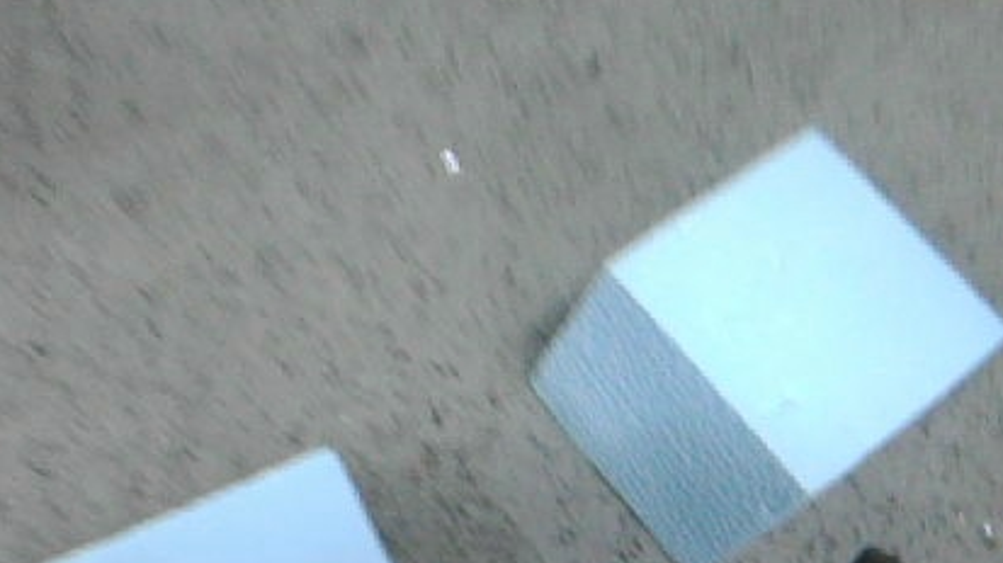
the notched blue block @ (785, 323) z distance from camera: 22.6 centimeters
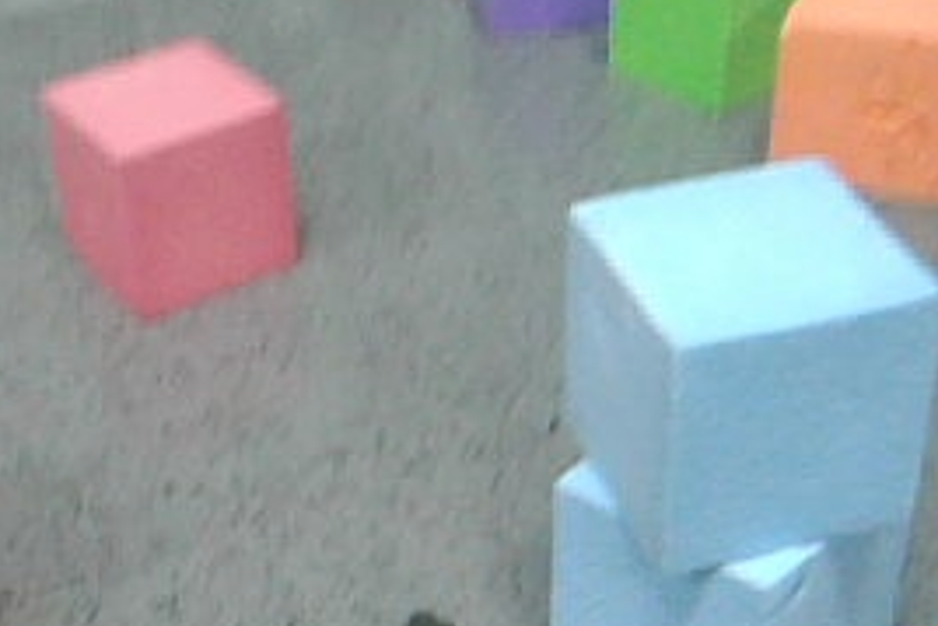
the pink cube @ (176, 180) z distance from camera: 54.6 centimeters
